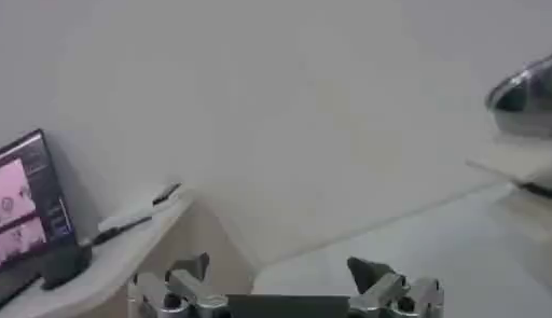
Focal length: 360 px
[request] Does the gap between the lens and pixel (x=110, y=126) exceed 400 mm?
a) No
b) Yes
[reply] b
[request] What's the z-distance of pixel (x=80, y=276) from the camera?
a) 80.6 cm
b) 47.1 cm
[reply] b
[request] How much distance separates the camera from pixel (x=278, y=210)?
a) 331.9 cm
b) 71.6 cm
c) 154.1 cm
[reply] b
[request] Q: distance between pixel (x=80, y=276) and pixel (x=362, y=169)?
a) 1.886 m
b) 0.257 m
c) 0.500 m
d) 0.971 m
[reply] c
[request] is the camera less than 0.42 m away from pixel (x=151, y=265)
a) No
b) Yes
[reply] a
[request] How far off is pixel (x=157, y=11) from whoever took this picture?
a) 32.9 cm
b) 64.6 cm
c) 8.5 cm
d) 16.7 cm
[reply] b
